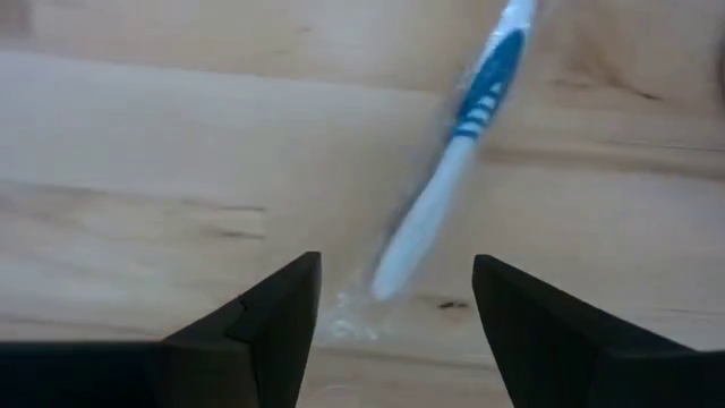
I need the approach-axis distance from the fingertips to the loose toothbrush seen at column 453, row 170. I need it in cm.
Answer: 2.1 centimeters
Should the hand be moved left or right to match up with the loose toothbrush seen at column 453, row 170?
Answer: Right
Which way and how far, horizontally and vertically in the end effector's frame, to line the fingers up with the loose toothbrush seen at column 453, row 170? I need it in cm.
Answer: 1.9 centimeters to the right / 2.4 centimeters up
